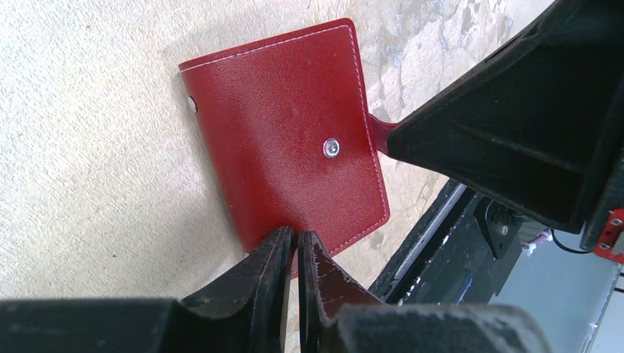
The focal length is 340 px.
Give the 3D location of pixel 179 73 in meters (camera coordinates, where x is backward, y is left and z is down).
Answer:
(-0.138, 0.055, -0.043)

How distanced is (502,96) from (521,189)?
0.035 metres

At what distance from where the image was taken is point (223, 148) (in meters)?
0.135

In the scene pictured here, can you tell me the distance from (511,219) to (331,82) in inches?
10.50

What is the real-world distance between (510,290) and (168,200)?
379mm

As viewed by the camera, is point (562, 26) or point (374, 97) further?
point (374, 97)

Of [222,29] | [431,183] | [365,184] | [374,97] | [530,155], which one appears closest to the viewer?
[530,155]

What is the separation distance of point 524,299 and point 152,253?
428 millimetres

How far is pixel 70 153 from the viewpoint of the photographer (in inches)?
4.67

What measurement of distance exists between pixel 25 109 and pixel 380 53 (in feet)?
0.581

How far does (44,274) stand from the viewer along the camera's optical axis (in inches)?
4.64

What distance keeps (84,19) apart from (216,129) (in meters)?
0.058

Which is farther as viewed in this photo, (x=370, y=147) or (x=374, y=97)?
(x=374, y=97)

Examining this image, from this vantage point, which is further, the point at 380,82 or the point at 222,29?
the point at 380,82

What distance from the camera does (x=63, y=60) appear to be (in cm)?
11.5

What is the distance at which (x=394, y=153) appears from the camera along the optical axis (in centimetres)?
15.7

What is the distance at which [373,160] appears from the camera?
168mm

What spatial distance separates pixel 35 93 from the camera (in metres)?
0.111

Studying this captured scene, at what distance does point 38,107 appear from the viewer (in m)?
0.112

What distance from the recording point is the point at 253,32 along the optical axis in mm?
156

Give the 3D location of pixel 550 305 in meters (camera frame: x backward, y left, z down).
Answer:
(-0.459, -0.332, 0.180)

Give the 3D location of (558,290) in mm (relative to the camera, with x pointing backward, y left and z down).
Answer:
(-474, -354, 164)

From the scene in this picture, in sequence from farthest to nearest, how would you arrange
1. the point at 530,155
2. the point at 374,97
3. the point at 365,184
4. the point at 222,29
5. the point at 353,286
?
the point at 374,97, the point at 365,184, the point at 222,29, the point at 530,155, the point at 353,286
